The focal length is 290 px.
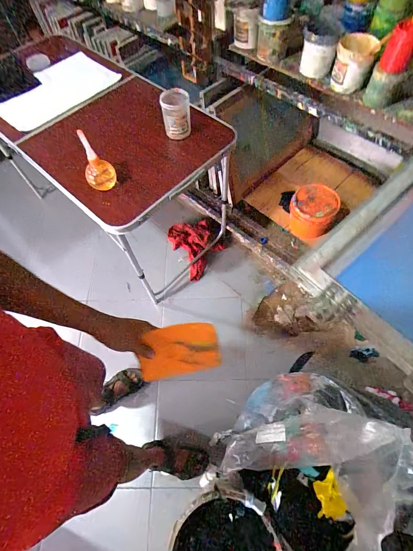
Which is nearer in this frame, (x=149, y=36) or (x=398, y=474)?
(x=398, y=474)

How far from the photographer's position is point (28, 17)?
1.64m

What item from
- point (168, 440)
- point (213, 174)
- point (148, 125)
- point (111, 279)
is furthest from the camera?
point (111, 279)

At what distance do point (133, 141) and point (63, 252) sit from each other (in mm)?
929

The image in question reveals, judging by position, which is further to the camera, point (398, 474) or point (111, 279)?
point (111, 279)

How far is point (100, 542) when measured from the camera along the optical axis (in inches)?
43.21

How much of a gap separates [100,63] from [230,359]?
1412 millimetres

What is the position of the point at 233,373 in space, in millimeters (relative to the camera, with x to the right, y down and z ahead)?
(121, 446, 1323)

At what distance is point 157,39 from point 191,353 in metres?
1.43

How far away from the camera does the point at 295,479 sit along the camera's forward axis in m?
0.86

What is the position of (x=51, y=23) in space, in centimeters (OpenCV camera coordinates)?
(-82.5, -134.0, 154.0)

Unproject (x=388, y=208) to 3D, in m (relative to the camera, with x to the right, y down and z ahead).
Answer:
(0.361, -0.133, 0.576)

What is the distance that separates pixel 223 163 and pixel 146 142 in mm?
367

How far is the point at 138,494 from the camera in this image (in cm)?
112.9

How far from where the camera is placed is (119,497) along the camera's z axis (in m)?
1.14

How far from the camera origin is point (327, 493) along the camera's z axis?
81.2 cm

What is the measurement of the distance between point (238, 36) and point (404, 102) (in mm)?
723

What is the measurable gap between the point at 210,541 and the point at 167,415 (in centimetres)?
51.3

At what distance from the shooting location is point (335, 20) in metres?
1.01

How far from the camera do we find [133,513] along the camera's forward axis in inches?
43.92

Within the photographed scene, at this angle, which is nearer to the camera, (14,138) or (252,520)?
(252,520)

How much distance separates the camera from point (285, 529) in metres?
0.81

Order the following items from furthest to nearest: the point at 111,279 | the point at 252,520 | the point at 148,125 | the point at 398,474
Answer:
the point at 111,279 > the point at 148,125 > the point at 252,520 > the point at 398,474
